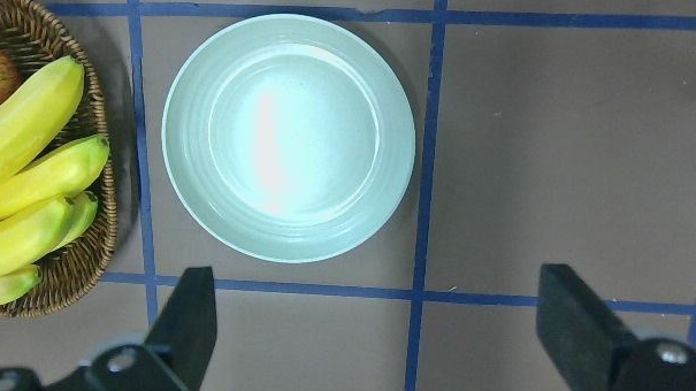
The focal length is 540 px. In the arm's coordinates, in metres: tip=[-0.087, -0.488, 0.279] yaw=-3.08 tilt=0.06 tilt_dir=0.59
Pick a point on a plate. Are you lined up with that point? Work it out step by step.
Plate: pixel (288, 128)
Spot straight below the gripper: (375, 116)
Error right in the picture: about -0.070 m
Error up in the picture: about -0.010 m
Picture right, in the arm's axes = (cos(yaw), sin(yaw)) = (cos(-3.08), sin(-3.08)) = (-0.998, -0.062)
Picture up, in the arm's axes = (-sin(yaw), cos(yaw)) = (0.062, -0.998)
Move = error right * picture right + error up * picture up = -0.070 * (-0.998, -0.062) + (-0.010) * (0.062, -0.998) = (0.069, 0.014) m
New position = tip + move = (-0.087, -0.488) + (0.069, 0.014) = (-0.018, -0.474) m
Length of the move = sqrt(0.069^2 + 0.014^2) = 0.070 m
Lined up (within 0.02 m)? 0.070 >= 0.02, so no
